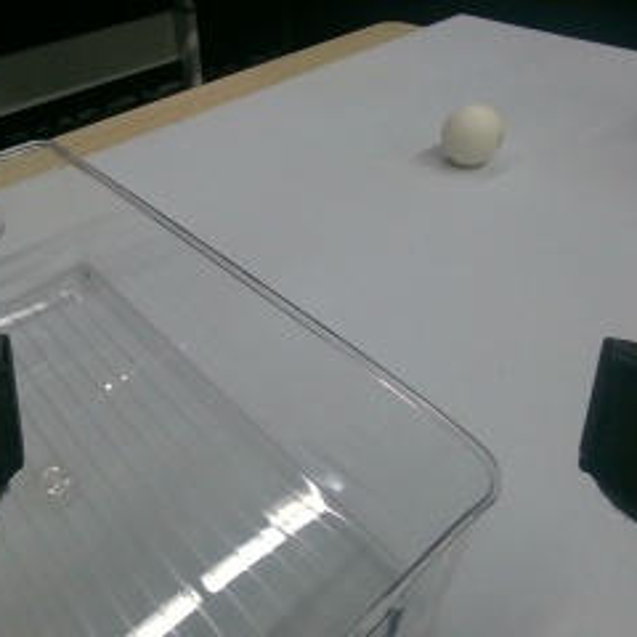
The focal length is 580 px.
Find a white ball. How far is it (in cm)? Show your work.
Pixel: (473, 126)
Edges: (441, 135), (502, 135)
Size in pixels = 502 - 441 = 61 px
Actual size ≈ 3.9 cm
Depth = focal length × actual size / size in pixels = 580 × 3.9 / 61 = 37.1 cm
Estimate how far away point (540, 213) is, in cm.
35.3
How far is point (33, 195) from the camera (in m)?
0.300
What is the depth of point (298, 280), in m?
0.319
